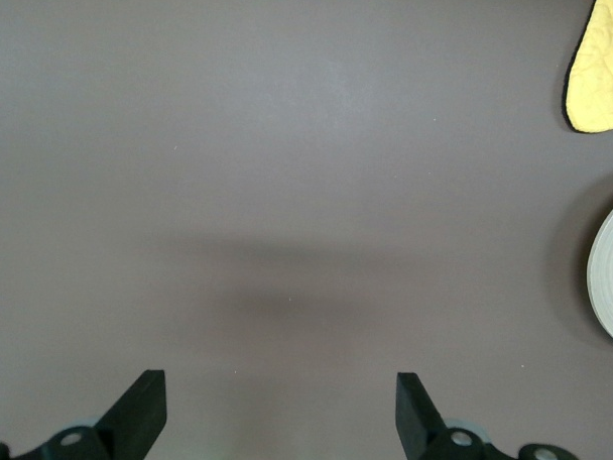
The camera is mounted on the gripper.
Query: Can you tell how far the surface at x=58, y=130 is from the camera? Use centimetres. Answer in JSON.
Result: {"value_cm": 55.9}
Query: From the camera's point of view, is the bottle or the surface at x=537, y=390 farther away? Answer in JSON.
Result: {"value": null}
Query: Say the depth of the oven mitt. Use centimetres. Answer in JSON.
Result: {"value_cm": 51.7}
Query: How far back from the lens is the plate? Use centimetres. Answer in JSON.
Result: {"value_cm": 55.9}
